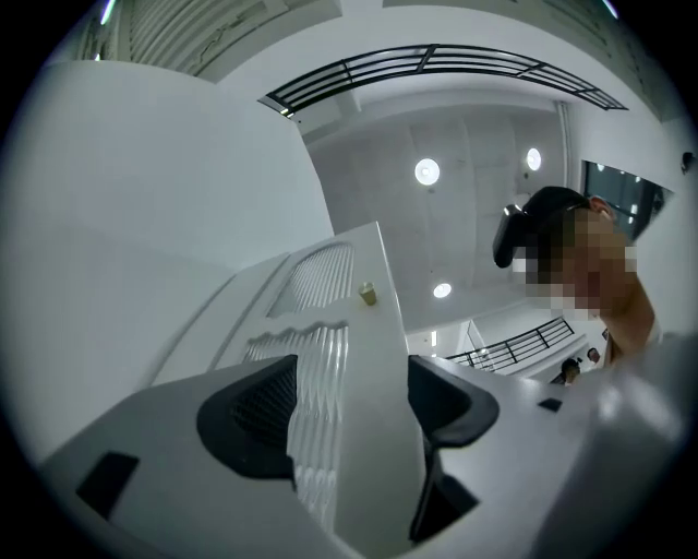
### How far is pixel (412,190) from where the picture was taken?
about 4.00 metres

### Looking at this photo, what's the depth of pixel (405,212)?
about 4.37 metres

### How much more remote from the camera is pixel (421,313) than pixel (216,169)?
about 5.60 metres

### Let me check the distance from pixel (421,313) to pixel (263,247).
about 6.41 metres

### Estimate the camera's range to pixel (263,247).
about 0.76 metres

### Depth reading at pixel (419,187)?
about 3.92 metres

